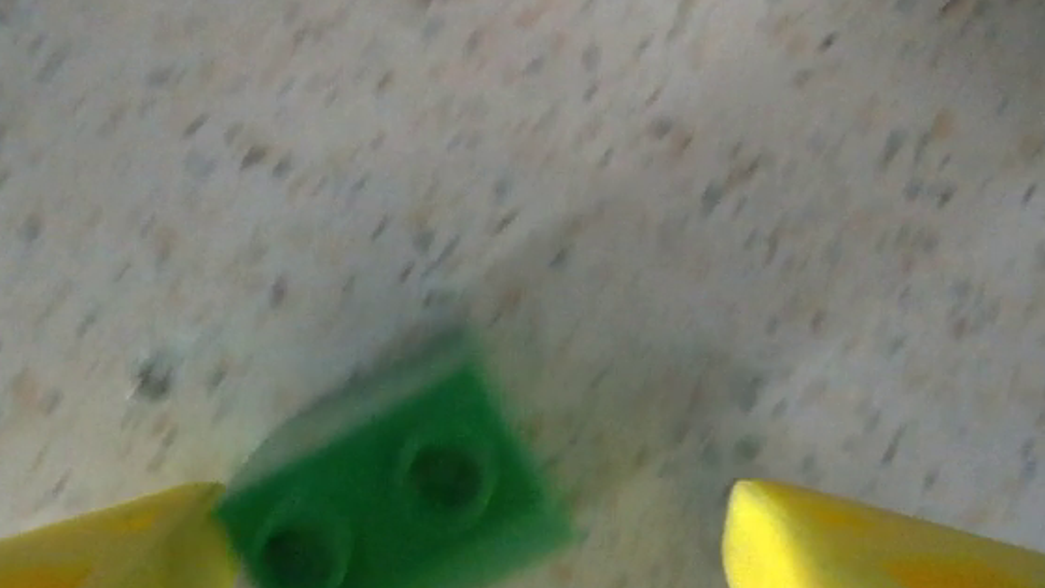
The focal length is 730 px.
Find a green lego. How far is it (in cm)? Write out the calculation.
Position in the image: (396, 499)
Opposite edges: (250, 577), (513, 433)
Apparent span = √((513 - 250)² + (577 - 433)²) = 300 px
Actual span ≈ 3.0 cm
Depth = focal length × actual span / apparent span = 730 × 3.0 / 300 = 7.3 cm
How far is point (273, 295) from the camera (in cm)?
10.1
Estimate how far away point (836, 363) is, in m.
0.103
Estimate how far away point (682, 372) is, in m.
0.102
